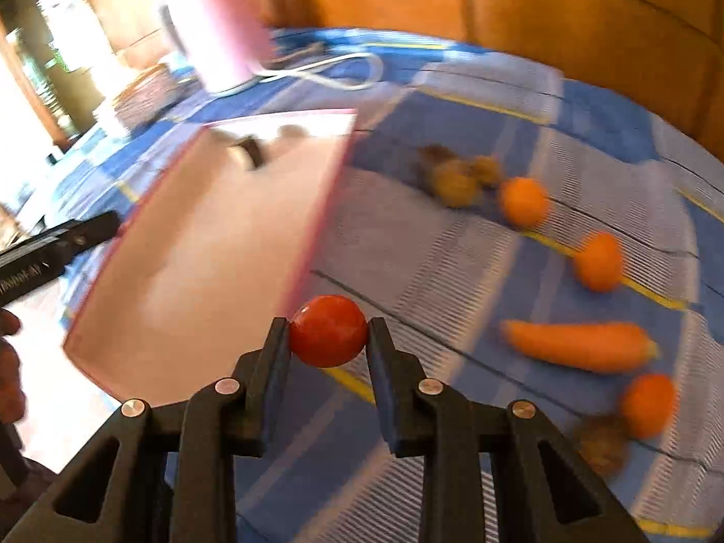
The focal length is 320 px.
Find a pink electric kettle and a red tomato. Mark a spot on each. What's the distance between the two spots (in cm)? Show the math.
Pink electric kettle: pixel (210, 20), depth: about 38.4 cm
Red tomato: pixel (327, 332), depth: about 11.0 cm
Gap across the image: about 42.3 cm
Depth gap = 38.4 - 11.0 = 27.4 cm
Distance = sqrt(gap across the image^2 + depth gap^2) = sqrt(42.3^2 + 27.4^2) = 50.4 cm
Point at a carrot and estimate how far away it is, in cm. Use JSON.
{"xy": [579, 341], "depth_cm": 12.4}
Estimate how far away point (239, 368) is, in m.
0.087
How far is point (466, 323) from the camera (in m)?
0.170
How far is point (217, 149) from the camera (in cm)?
34.8
